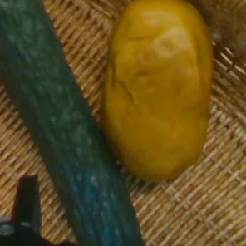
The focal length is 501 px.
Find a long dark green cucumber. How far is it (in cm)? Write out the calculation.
Position in the image: (31, 60)
Edge pixels: (9, 93), (68, 63)
Size in the image = √((68 - 9)² + (93 - 63)²) = 66 px
True size ≈ 3.5 cm
Depth = focal length × true size / size in the image = 501 × 3.5 / 66 = 26.6 cm
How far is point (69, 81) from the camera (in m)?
0.260
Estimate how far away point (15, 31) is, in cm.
25.0
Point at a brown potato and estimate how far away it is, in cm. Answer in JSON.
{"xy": [159, 86], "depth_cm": 23.2}
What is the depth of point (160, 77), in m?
0.231
